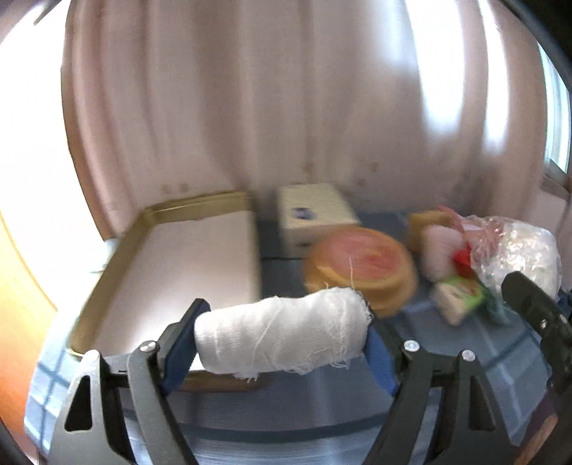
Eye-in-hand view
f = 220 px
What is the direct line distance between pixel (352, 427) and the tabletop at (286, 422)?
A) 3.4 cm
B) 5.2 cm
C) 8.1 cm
B)
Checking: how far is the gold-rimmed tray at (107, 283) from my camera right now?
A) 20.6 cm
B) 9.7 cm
A)
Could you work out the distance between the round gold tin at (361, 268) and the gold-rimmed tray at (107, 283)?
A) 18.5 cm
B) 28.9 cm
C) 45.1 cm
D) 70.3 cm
B)
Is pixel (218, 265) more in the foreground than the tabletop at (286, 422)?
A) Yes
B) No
B)
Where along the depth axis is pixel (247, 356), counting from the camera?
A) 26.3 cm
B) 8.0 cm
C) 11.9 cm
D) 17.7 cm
B)
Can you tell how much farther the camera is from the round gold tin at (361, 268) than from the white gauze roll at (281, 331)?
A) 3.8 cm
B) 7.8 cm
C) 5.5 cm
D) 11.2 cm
D)
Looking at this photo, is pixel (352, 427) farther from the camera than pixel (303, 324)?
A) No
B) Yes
B)
